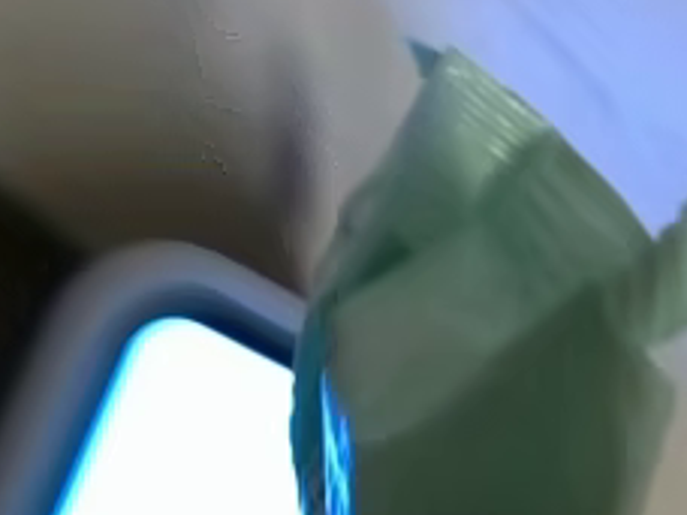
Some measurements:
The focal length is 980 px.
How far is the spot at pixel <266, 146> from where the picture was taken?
That's 20.8 cm.

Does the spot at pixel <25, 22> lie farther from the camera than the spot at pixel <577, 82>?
yes

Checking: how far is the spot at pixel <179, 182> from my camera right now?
The camera is 22.4 cm from the spot at pixel <179, 182>.

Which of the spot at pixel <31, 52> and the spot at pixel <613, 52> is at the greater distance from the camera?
The spot at pixel <31, 52> is further.

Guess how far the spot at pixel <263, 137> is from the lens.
It's 20.7 cm away.

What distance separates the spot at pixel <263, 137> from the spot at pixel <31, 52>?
My estimate is 5.1 cm.

